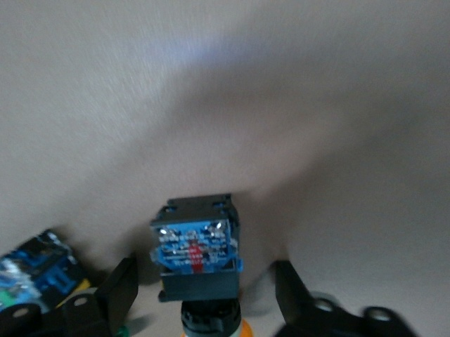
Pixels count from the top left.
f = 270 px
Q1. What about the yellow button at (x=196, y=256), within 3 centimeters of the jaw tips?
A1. no

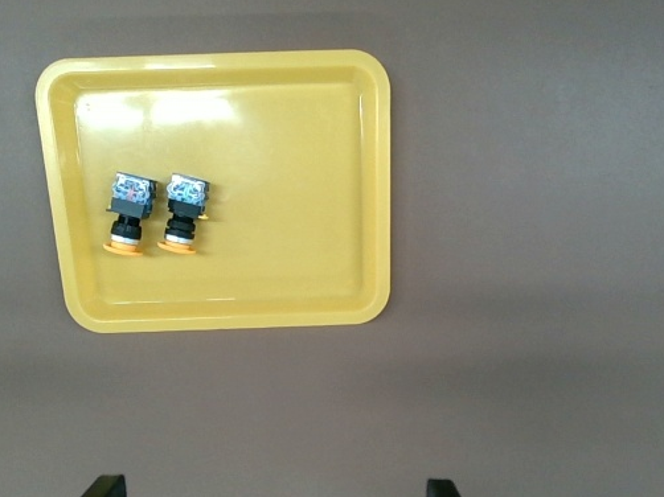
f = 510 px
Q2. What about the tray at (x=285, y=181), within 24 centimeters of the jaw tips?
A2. no

